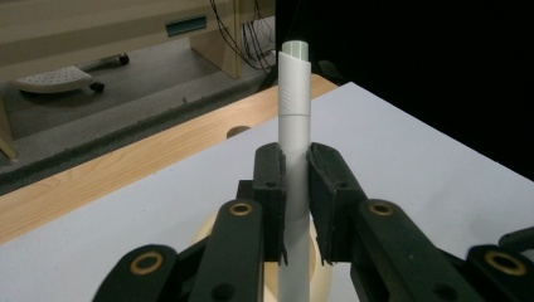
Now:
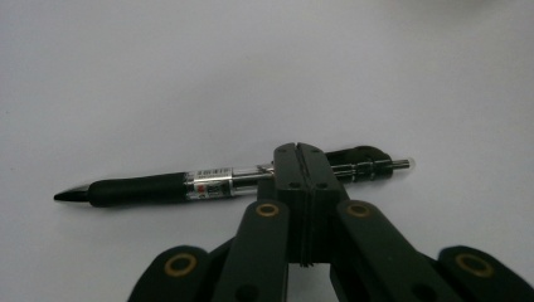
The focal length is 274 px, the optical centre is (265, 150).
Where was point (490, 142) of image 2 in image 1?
out of view
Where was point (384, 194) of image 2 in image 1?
out of view
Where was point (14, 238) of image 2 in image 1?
out of view
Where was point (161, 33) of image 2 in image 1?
out of view
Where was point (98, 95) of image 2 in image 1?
out of view
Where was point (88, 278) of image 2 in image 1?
out of view
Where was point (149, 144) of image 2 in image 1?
out of view
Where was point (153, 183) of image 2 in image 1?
out of view
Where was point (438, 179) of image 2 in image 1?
out of view
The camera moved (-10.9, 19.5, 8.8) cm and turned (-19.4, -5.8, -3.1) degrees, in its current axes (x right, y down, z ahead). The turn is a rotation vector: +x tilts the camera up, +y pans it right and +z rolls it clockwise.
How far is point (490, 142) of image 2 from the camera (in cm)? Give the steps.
Match in image 1: out of view, so can't triangulate
Estimated depth ~ 12.7 cm
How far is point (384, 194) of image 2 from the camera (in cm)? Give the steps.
Match in image 1: out of view, so can't triangulate
Estimated depth ~ 11.7 cm
